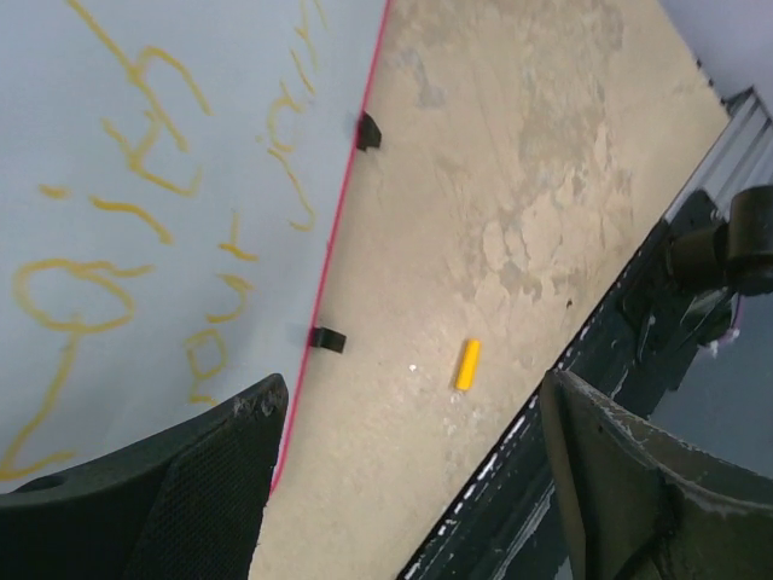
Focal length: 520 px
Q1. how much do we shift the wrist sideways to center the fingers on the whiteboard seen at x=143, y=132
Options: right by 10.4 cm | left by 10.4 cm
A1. left by 10.4 cm

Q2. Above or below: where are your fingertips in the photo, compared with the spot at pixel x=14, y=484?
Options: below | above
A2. above

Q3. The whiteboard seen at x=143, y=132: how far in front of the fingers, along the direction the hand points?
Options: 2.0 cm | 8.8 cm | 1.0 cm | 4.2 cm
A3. 8.8 cm

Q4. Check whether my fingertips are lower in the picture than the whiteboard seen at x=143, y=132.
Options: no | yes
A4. yes

